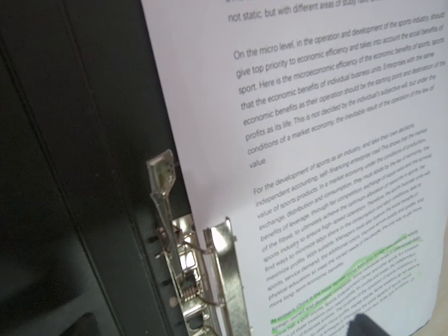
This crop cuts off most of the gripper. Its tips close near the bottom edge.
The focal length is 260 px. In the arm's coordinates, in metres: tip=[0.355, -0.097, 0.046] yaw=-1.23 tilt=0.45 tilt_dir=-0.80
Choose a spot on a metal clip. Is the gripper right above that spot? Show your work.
Metal clip: pixel (210, 290)
Spot straight below the gripper: (192, 278)
Error right in the picture ≈ 0.007 m
Error up in the picture ≈ -0.006 m
Picture right, in the arm's axes = (cos(yaw), sin(yaw)) = (cos(-1.23), sin(-1.23)) = (0.334, -0.942)
Picture up, in the arm's axes = (-sin(yaw), cos(yaw)) = (0.942, 0.334)
Move = error right × picture right + error up × picture up = 0.007 × (0.334, -0.942) + (-0.006) × (0.942, 0.334) = (-0.003, -0.009) m
Target = tip + move = (0.355, -0.097) + (-0.003, -0.009) = (0.352, -0.106) m
Length of the move = √((-0.003)² + (-0.009)²) = 0.009 m
Lined up (within 0.02 m)? 0.009 < 0.02, so yes
